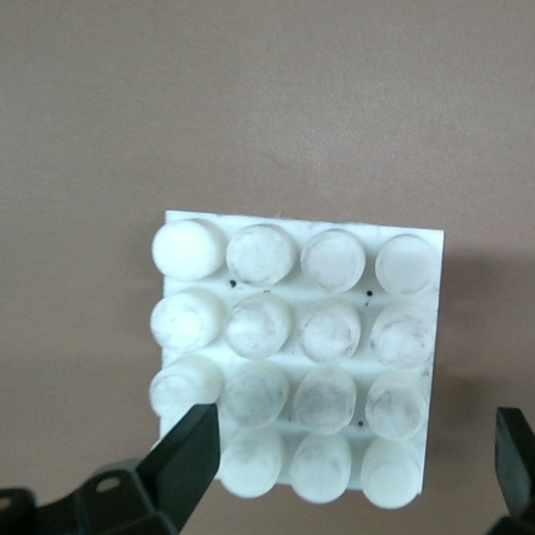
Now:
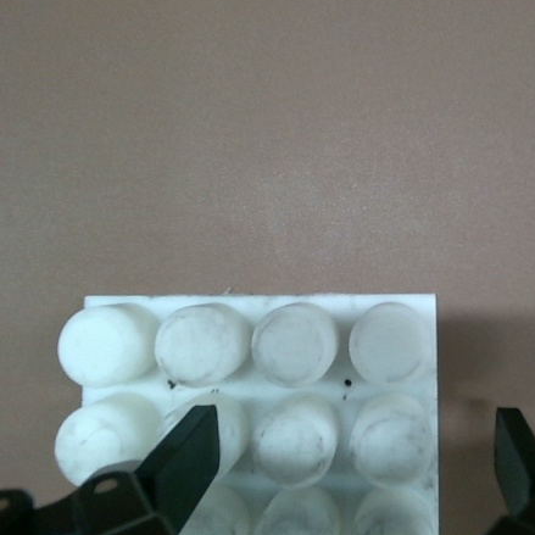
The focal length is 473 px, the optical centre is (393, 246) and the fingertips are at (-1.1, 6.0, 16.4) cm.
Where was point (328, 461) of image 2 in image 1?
[353, 347]
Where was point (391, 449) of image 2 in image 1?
[401, 342]
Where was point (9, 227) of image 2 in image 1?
[101, 148]
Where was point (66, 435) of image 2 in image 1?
[159, 314]
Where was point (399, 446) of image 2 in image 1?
[407, 341]
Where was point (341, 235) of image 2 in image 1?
[372, 177]
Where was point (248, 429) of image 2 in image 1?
[292, 323]
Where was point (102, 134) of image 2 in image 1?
[178, 75]
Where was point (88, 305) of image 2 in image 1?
[169, 218]
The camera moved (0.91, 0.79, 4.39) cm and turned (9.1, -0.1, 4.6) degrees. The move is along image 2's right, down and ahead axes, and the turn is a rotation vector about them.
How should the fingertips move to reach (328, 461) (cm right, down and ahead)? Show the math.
Same point in image 1: (353, 347)
Lens distortion: small
Without the rotation = (353, 347) rotated by (-9.1, 0.1, -4.6) degrees = (364, 432)
Parallax in x = 364 - 328 = 36 px
Pixels from centre = 364 - 393 = -29 px
Depth = (focal length * move right - pixels from centre * move ahead) / parallax = (473 * 0.91 - (-29) * 4.39) / 36 = (430.43 - (-127.31)) / 36 = 557.74 / 36 = 15.5 cm
Right of the camera = (x - centre x) * depth / focal length = (328 - 393) * 15.5 / 473 = -2.1 cm
Down from the camera = (y - centre y) * depth / focal length = (461 - 246) * 15.5 / 473 = 7.0 cm
Offset = (right, down, depth) - fingertips = (-2.1, 7.0, 15.5) - (-1.1, 6.0, 16.4) = (-1.0, 1.0, -0.9) cm
Would closing now pinch that exact spot? yes
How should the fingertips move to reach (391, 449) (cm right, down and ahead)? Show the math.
Same point in image 1: (401, 342)
Lens distortion: small
Without the rotation = (401, 342) rotated by (-9.1, 0.1, -4.6) degrees = (413, 422)
Parallax in y = 422 - 449 = -27 px
Pixels from centre = 422 - 246 = 176 px
Depth = (focal length * move down - pixels from centre * move ahead) / parallax = (473 * 0.79 - 176 * 4.39) / (-27) = (373.67 - 772.64) / (-27) = -398.97 / (-27) = 14.8 cm
Right of the camera = (x - centre x) * depth / focal length = (391 - 393) * 14.8 / 473 = -0.1 cm
Down from the camera = (y - centre y) * depth / focal length = (449 - 246) * 14.8 / 473 = 6.4 cm
Offset = (right, down, depth) - fingertips = (-0.1, 6.4, 14.8) - (-1.1, 6.0, 16.4) = (1.0, 0.4, -1.6) cm
Would closing now pinch that exact spot? yes
